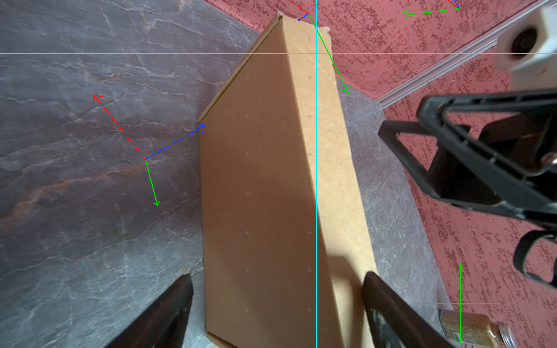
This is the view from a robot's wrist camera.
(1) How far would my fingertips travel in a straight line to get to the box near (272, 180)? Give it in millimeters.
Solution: Approximately 54 mm.
